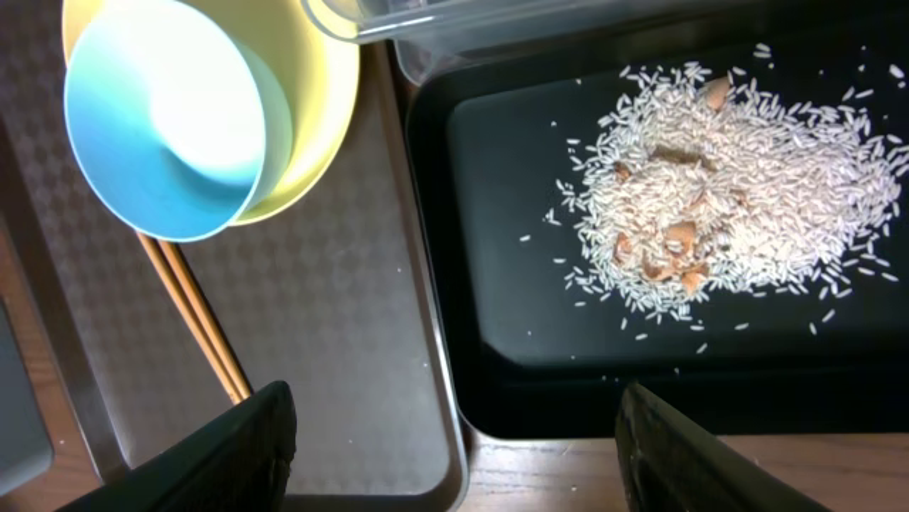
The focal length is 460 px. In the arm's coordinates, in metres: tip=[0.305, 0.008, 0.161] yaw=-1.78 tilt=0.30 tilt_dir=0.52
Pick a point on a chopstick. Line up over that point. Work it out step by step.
Chopstick: at (165, 256)
Going straight down, the gripper lands at: (514, 255)
Error right in the image: about -0.233 m
Error up in the image: about -0.013 m
Image right, in the arm's axes = (cos(yaw), sin(yaw)) = (cos(-1.78), sin(-1.78)) = (-0.208, -0.978)
Image up, in the arm's axes = (-sin(yaw), cos(yaw)) = (0.978, -0.208)
Move = error right * image right + error up * image up = -0.233 * (-0.208, -0.978) + (-0.013) * (0.978, -0.208) = (0.036, 0.231) m
Target = tip + move = (0.305, 0.008) + (0.036, 0.231) = (0.341, 0.239) m
Length of the move = sqrt(0.036^2 + 0.231^2) = 0.234 m
Already lined up (within 0.02 m)? 0.234 >= 0.02, so no
